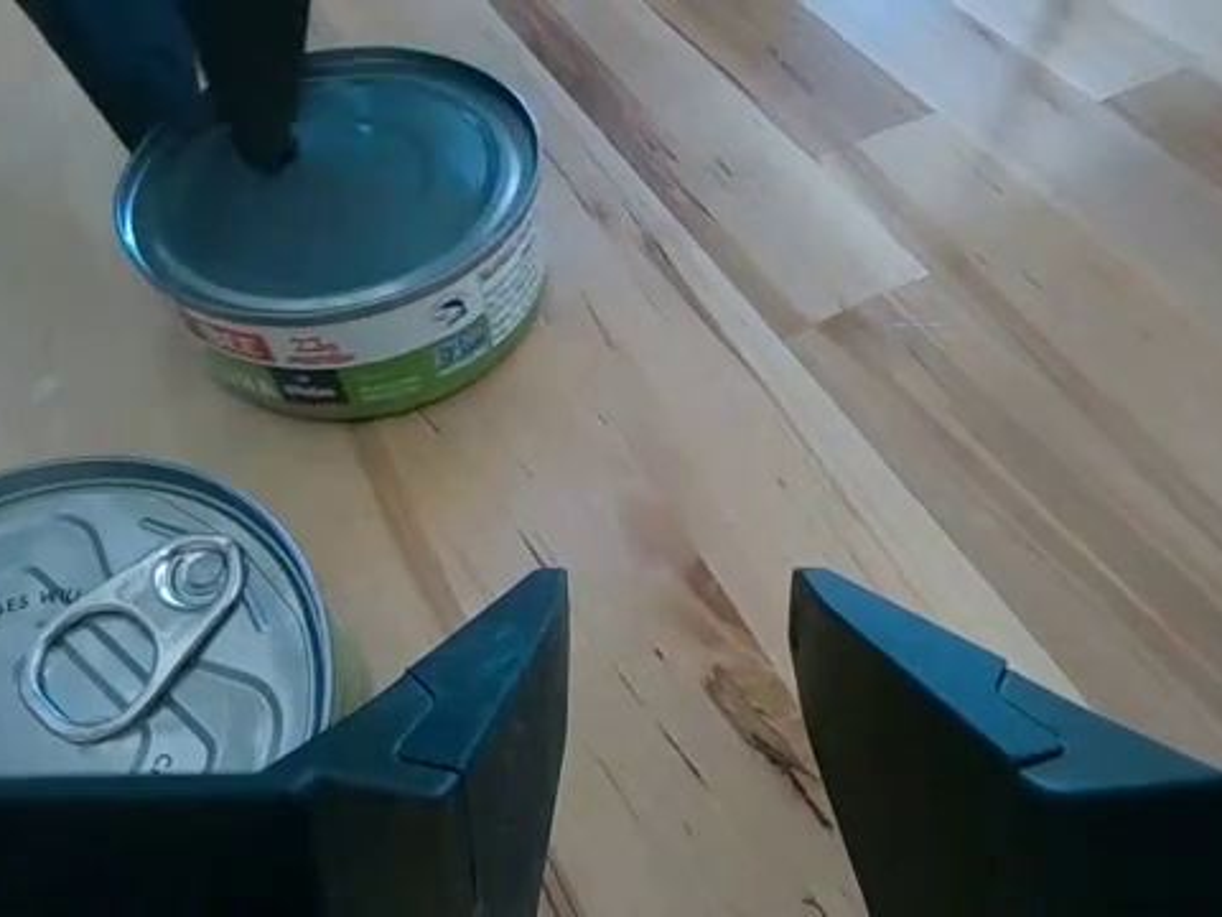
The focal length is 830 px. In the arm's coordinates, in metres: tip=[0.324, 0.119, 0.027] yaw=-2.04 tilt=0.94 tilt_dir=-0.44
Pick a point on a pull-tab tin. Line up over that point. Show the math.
Pull-tab tin: at (42, 666)
Where the gripper would land: (687, 698)
Offset right in the image: about -0.091 m
Offset up in the image: about -0.006 m (measured in the arm's xy plane; from this camera angle, the point appears above the landing spot)
Image right, in the arm's axes = (cos(yaw), sin(yaw)) = (cos(-2.04), sin(-2.04)) = (-0.452, -0.892)
Image up, in the arm's axes = (-sin(yaw), cos(yaw)) = (0.892, -0.452)
Move = offset right * image right + offset up * image up = -0.091 * (-0.452, -0.892) + (-0.006) * (0.892, -0.452) = (0.036, 0.084) m
Goal = tip + move = (0.324, 0.119) + (0.036, 0.084) = (0.360, 0.203) m
Length of the move = sqrt(0.036^2 + 0.084^2) = 0.091 m
Lined up to begin with (within 0.02 m)? 0.091 >= 0.02, so no
